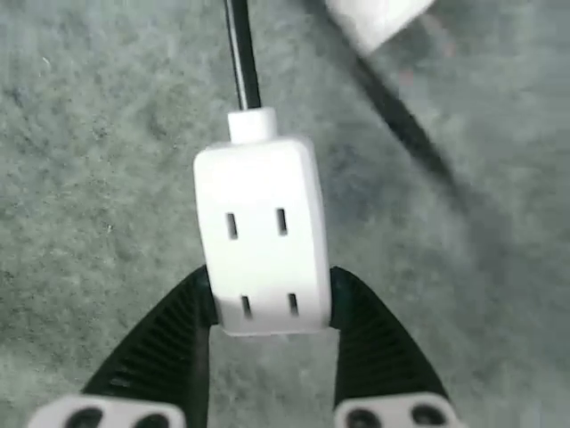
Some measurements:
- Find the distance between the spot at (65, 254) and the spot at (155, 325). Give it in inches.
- roughly 4.5 inches
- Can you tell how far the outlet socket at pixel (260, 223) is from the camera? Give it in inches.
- roughly 4.1 inches
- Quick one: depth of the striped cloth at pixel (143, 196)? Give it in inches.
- This photo doesn't show any striped cloth.
